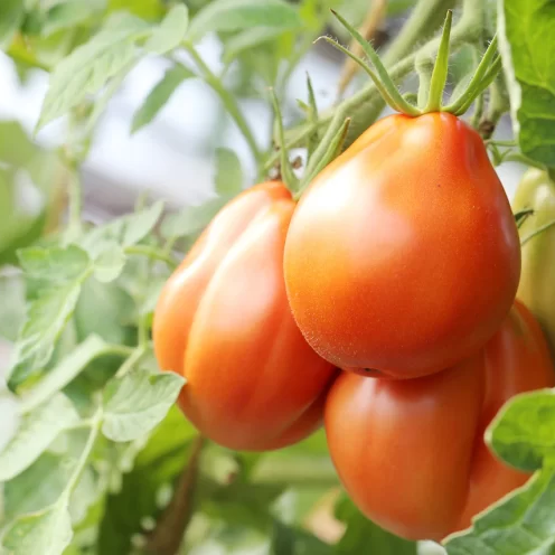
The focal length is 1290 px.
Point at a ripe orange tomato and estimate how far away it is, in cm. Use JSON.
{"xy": [242, 331], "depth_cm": 44.0}
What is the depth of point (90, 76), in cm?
47.3
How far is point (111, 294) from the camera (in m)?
0.580
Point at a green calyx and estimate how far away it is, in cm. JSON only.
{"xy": [427, 82], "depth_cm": 41.0}
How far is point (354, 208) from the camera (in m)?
0.390
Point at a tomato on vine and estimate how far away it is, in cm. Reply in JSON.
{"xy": [405, 238], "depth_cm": 38.5}
